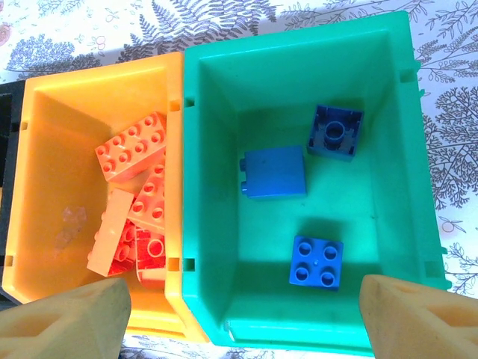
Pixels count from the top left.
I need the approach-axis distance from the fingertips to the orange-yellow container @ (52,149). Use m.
approximately 0.129 metres

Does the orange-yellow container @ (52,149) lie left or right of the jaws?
left

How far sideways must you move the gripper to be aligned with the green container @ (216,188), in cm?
1.5 centimetres to the left

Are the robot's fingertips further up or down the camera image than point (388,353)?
up

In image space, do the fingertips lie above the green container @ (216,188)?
no

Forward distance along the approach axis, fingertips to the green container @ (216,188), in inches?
approximately 3.6 inches

